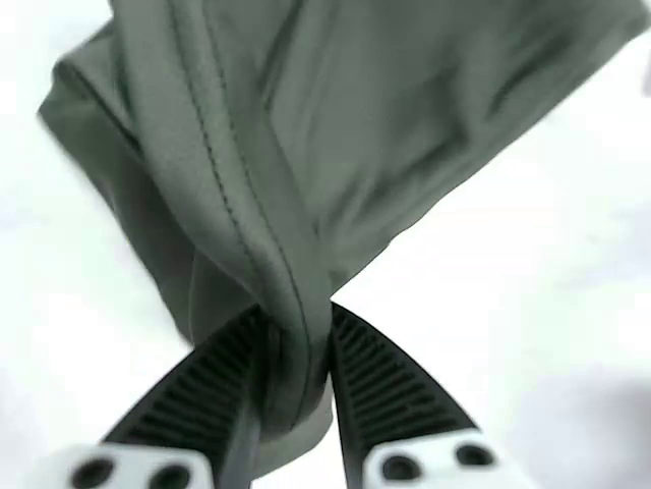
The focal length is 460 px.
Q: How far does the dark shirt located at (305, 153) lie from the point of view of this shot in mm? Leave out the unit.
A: 204
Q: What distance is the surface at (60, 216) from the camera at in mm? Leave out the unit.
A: 206
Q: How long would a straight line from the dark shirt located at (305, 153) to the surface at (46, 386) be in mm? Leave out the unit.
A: 178
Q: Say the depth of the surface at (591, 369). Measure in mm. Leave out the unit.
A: 230
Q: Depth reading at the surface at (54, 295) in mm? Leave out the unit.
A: 219
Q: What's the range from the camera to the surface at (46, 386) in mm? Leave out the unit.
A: 236
